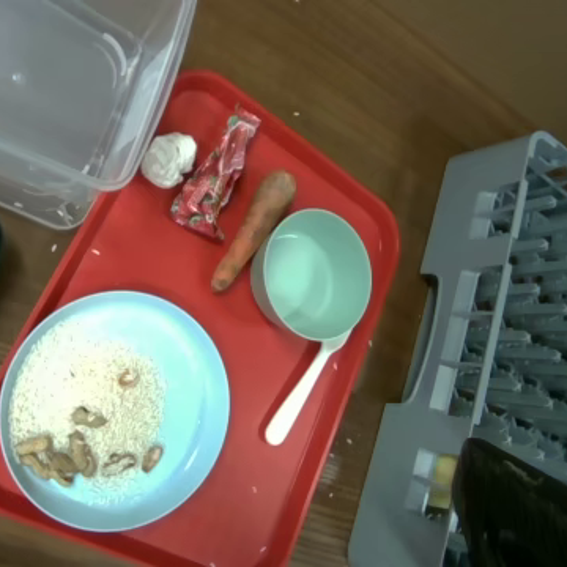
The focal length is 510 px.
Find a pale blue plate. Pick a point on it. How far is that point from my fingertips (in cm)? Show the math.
Where the fingertips would meet: at (206, 465), depth ≈ 9.5 cm
Pale blue plate: at (126, 315), depth ≈ 41.7 cm
Ahead = object depth − fingertip depth = 41.7 − 9.5 = 32.2 cm
Right of the fingertips ≈ -6.8 cm
Down from the fingertips ≈ -0.9 cm
Straight-line distance = √(ahead² + right² + down²) = √(32.2² + (-6.8)² + (-0.9)²) = 32.9 cm
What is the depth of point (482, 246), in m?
0.51
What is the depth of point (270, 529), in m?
0.47
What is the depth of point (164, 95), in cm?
35.2
